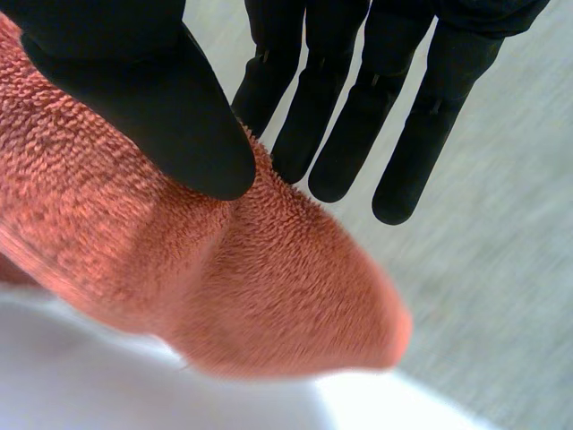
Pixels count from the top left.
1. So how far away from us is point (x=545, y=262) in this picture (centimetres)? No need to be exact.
It's about 51 cm away.
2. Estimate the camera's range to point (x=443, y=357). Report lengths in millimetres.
It's about 569 mm away.
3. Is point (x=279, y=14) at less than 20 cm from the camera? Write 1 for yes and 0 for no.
1
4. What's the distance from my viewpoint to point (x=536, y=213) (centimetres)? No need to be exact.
Its depth is about 51 cm.
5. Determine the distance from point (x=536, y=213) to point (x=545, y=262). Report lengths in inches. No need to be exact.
Best guess: 3 in.
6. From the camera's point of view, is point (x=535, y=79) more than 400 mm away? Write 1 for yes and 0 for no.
1
